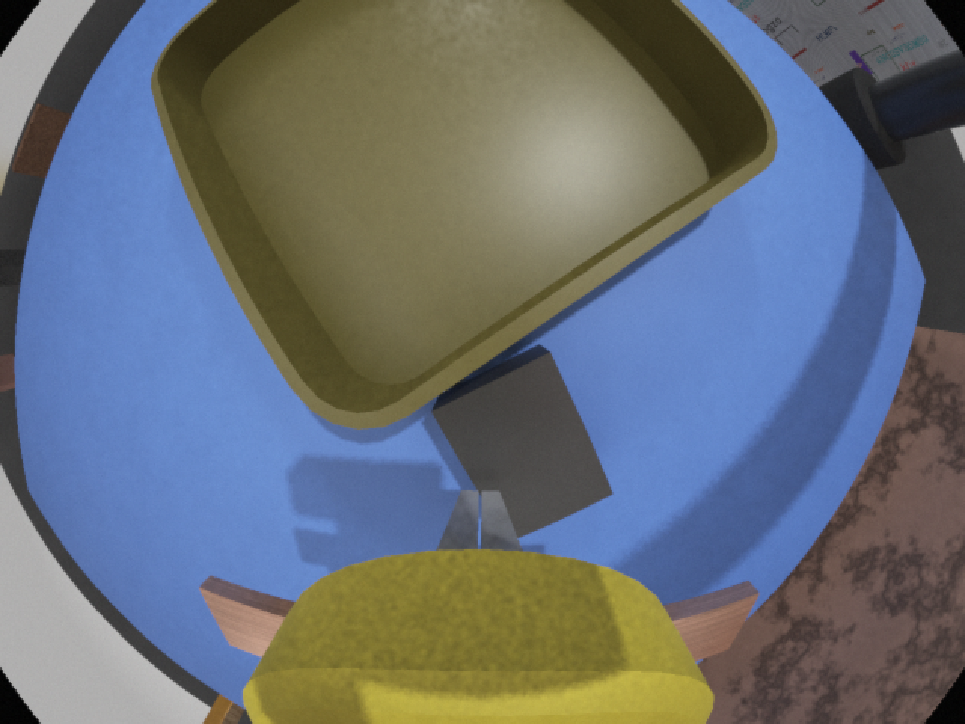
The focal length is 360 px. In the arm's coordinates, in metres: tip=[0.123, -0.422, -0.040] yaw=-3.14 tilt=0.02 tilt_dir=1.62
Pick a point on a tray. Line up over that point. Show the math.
Tray: at (441, 171)
Where the gripper would land: (480, 486)
Offset right in the image ≈ -0.018 m
Offset up in the image ≈ 0.126 m
Image right, in the arm's axes = (cos(yaw), sin(yaw)) = (cos(-3.14), sin(-3.14)) = (-1.000, -0.002)
Image up, in the arm's axes = (-sin(yaw), cos(yaw)) = (0.002, -1.000)
Move = offset right × image right + offset up × image up = -0.018 × (-1.000, -0.002) + 0.126 × (0.002, -1.000) = (0.018, -0.126) m
Target = tip + move = (0.123, -0.422) + (0.018, -0.126) = (0.141, -0.548) m
Length of the move = √(0.018² + (-0.126)²) = 0.127 m
Lined up already (within 0.02 m)? 0.127 ≥ 0.02, so no
